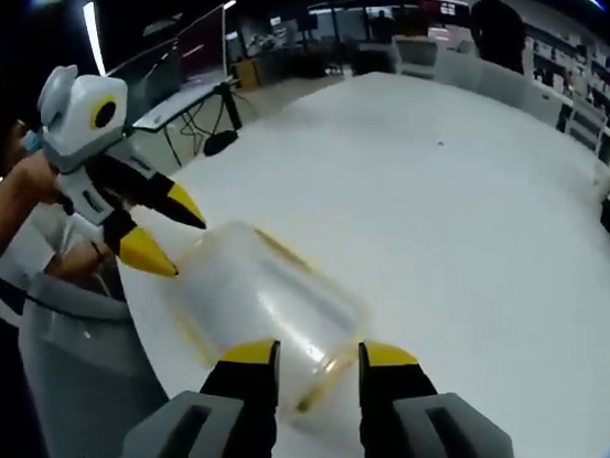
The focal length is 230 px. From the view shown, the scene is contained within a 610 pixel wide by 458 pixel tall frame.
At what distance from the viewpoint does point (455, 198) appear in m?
0.284

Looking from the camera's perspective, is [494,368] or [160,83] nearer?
[494,368]

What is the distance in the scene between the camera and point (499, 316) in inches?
6.55

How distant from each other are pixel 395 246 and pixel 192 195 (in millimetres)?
371

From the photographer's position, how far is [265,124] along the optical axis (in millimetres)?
587

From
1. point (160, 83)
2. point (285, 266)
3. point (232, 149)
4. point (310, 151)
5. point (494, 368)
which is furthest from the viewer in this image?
point (160, 83)

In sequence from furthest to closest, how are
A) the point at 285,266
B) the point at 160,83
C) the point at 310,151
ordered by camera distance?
1. the point at 160,83
2. the point at 310,151
3. the point at 285,266

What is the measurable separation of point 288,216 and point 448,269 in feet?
0.699

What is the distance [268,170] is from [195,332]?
295mm

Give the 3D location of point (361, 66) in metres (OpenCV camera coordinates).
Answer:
(0.987, -2.988, 3.444)

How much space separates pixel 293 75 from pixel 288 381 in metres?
5.104

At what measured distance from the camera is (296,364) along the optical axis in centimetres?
18.8

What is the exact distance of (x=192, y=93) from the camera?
1.816 feet

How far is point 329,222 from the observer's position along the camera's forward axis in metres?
0.297

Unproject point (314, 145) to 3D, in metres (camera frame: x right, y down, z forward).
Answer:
(0.019, -0.167, 0.445)

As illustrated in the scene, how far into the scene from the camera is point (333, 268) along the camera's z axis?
0.251 meters

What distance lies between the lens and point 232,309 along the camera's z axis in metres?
0.240

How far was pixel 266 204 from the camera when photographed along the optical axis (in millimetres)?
346

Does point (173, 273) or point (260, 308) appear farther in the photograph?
point (260, 308)

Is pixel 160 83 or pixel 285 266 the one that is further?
pixel 160 83

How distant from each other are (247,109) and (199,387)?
136.23 inches

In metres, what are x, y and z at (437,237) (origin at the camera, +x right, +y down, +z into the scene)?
(0.158, 0.009, 0.248)

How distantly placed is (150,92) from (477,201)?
4.902 m
